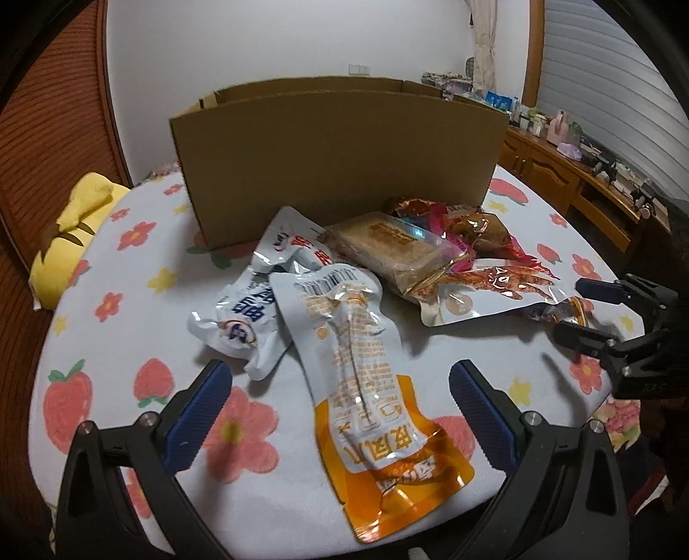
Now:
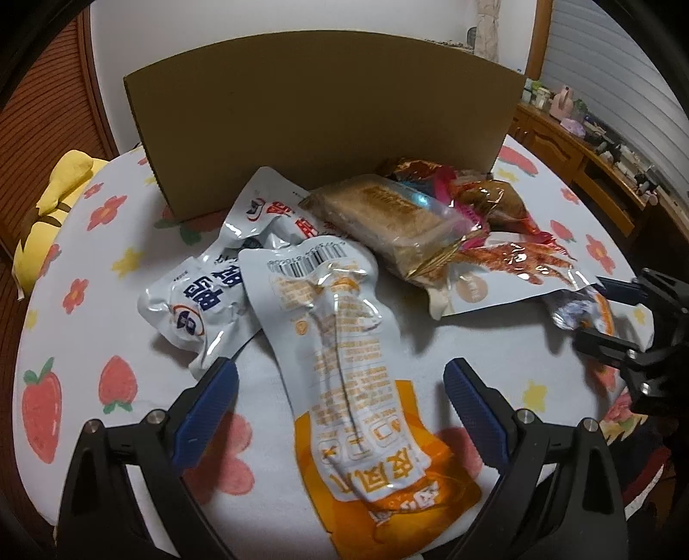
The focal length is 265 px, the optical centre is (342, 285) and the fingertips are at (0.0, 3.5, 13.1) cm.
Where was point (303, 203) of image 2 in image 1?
[321, 237]
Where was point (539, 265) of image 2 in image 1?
[520, 283]
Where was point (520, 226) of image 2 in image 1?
[505, 251]
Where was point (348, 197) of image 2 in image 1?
[358, 233]
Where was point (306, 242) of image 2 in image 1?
[324, 268]
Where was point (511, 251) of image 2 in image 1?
[496, 273]
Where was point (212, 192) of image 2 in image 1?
[243, 226]
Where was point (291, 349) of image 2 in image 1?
[313, 351]
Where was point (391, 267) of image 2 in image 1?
[392, 288]
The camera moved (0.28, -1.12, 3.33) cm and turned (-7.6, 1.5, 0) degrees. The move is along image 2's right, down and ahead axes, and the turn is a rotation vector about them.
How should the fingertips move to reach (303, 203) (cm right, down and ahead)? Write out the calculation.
In image 1: (321, 237)
Lens distortion: small
Corrected for the turn = (321, 237) rotated by (7.6, -1.5, 0) degrees = (313, 199)
Disparity in x = 313 - 303 = 10 px
Pixels from centre = 313 - 342 = -29 px
Depth = (focal length * move right - pixels from centre * move ahead) / disparity = (265 * 0.28 - (-29) * 3.33) / 10 = (74.2 - (-96.57)) / 10 = 170.77 / 10 = 17.1 cm
Right of the camera ≈ -2.6 cm
Down from the camera ≈ -5.6 cm
From the fingertips = (right, down, depth) - fingertips = (-2.6, -5.6, 17.1) - (0.0, 3.5, 13.1) = (-2.6, -9.1, 4.0) cm
Between the fingers? no
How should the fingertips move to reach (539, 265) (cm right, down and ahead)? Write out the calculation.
In image 1: (520, 283)
Lens distortion: too large to triangulate
Depth by eye ≈ 13.7 cm
Right of the camera ≈ 12.8 cm
Down from the camera ≈ -1.3 cm
From the fingertips = (right, down, depth) - fingertips = (12.8, -1.3, 13.7) - (0.0, 3.5, 13.1) = (12.8, -4.8, 0.6) cm
Between the fingers? no
